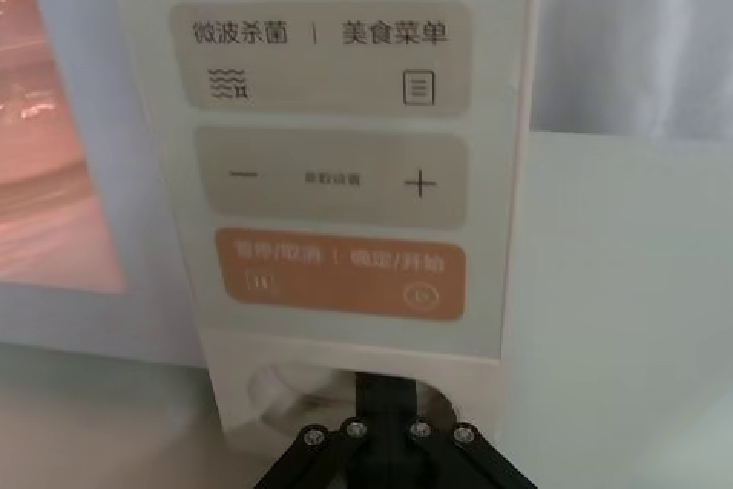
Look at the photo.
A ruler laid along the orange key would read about 2.3in.
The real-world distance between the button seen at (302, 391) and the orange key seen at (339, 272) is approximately 1.8in.
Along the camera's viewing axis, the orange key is 5.6in out.
